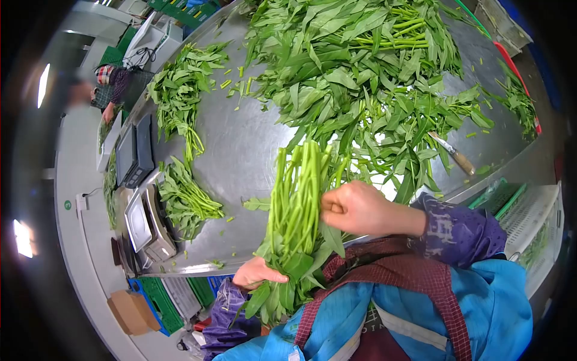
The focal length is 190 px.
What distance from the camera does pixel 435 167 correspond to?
1.179 ft

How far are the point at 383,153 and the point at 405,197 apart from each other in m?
0.118

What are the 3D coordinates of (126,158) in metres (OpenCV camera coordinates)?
(-0.813, -0.125, 0.618)

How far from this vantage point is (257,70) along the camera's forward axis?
0.511 meters

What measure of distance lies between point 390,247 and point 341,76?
1.249ft

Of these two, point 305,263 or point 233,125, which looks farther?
point 233,125

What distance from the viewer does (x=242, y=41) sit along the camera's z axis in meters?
0.511

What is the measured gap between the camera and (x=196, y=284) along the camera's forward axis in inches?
53.74

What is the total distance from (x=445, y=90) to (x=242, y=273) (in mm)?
655

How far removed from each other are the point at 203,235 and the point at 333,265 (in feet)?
1.579

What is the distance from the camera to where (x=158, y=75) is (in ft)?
1.656

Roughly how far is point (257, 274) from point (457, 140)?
55.6 centimetres

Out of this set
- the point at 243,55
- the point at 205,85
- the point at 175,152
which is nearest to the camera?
the point at 243,55

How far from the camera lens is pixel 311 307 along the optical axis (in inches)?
9.18

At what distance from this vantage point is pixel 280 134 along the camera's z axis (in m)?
0.490

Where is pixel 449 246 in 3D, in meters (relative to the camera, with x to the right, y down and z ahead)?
(0.203, 0.082, 0.168)

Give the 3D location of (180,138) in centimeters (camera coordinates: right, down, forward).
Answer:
(-46.8, -18.8, 64.3)

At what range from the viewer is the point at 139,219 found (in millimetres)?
620

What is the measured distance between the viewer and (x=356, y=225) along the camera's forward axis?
8.50 inches

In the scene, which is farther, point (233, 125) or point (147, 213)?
point (147, 213)

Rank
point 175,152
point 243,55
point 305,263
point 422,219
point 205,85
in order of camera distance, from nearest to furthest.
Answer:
1. point 422,219
2. point 305,263
3. point 243,55
4. point 205,85
5. point 175,152

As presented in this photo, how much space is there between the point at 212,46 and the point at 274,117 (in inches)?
18.92

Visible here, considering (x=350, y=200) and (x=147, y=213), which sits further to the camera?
(x=147, y=213)
